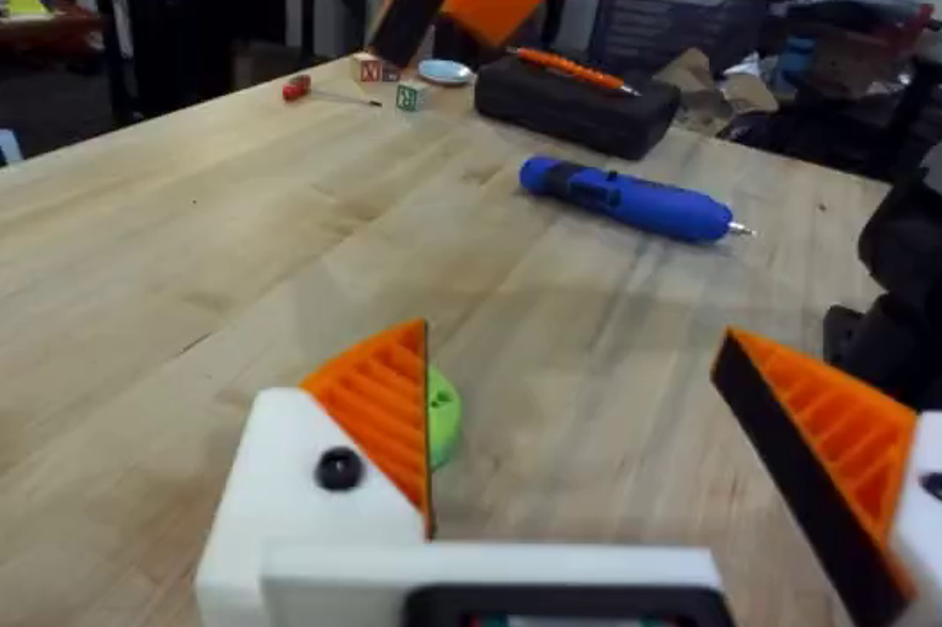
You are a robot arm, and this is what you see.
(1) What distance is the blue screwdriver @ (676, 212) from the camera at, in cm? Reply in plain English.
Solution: The distance between the lens and the blue screwdriver @ (676, 212) is 60.7 cm.
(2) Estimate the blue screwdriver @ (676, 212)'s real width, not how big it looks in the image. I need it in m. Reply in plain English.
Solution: To grasp the blue screwdriver @ (676, 212), the gripper must open about 0.043 m.
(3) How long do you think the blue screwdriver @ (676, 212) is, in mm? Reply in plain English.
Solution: Measured along its longest side, the blue screwdriver @ (676, 212) is about 236 mm.
